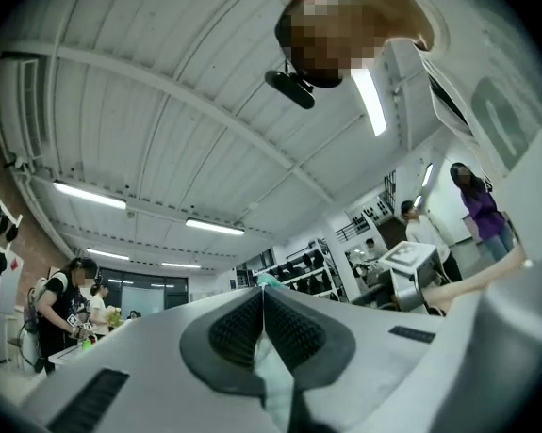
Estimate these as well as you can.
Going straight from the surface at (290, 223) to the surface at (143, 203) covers 3.45 meters.
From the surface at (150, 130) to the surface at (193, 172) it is 0.83 meters.
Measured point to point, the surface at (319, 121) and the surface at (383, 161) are 2.08 meters apart.
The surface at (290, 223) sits 4.00 meters from the camera.
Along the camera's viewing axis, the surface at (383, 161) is 2.66 meters out.
